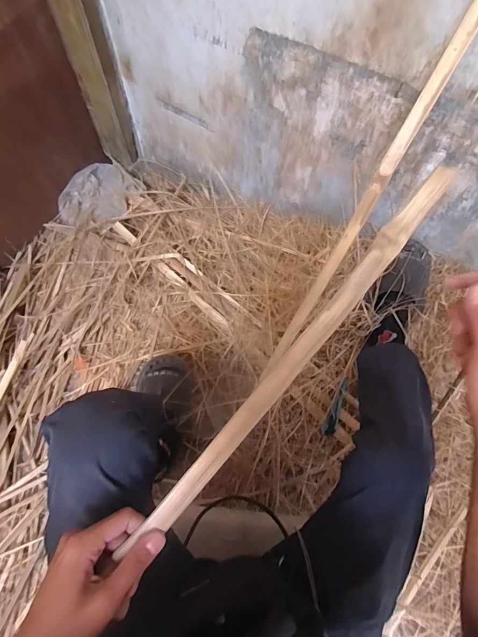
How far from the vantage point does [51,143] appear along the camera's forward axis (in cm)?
100.8

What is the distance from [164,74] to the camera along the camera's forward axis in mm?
905

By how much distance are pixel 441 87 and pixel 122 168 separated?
946mm

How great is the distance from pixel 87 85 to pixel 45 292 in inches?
22.12

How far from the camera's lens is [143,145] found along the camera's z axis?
1167mm

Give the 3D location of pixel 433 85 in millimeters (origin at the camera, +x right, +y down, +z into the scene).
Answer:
(277, -332, 527)

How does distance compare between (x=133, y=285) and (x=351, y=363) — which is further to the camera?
(x=133, y=285)

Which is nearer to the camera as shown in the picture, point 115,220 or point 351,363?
point 351,363

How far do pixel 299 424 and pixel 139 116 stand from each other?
966 millimetres

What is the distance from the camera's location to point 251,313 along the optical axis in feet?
3.076

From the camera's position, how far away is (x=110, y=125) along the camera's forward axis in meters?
1.051

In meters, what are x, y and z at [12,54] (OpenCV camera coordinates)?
(-0.489, -0.570, 0.799)

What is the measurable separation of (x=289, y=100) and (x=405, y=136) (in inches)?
12.71

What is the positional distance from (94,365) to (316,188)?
0.737 m

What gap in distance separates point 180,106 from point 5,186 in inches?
19.65

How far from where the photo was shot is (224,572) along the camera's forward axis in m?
0.506

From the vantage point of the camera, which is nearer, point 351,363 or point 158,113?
point 351,363

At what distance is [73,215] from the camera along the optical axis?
3.718ft

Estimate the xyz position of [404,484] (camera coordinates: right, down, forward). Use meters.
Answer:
(0.201, 0.202, 0.450)

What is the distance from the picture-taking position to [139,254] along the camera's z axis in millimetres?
1016

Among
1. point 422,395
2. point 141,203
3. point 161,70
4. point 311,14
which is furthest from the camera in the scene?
point 141,203

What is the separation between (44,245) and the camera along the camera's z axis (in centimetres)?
110.2

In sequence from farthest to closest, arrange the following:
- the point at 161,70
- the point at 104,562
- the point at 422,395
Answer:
the point at 161,70 → the point at 422,395 → the point at 104,562
